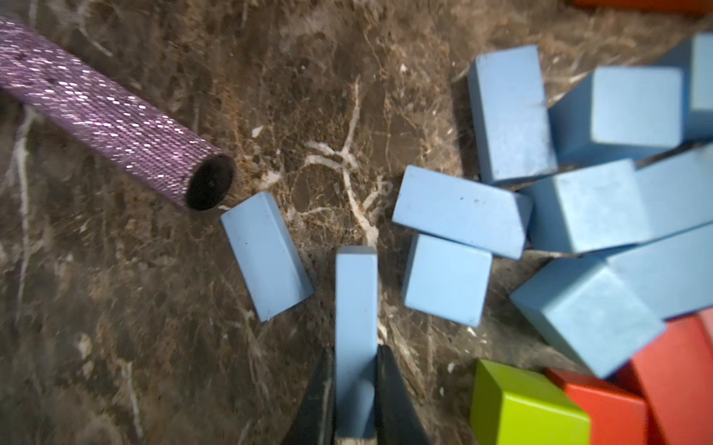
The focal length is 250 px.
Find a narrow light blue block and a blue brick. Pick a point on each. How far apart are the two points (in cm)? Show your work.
Narrow light blue block: at (276, 277), depth ≈ 13.3 cm
Blue brick: at (508, 102), depth ≈ 12.1 cm
Offset across the image ≈ 14.2 cm
Depth offset = 13.3 - 12.1 = 1.2 cm
Distance = √(offset across the image² + depth offset²) = √(14.2² + 1.2²) = 14.3 cm
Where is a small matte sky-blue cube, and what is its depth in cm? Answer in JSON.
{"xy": [585, 311], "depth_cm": 9.5}
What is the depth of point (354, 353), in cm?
8.4
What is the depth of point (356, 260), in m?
0.09
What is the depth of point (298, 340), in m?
0.14
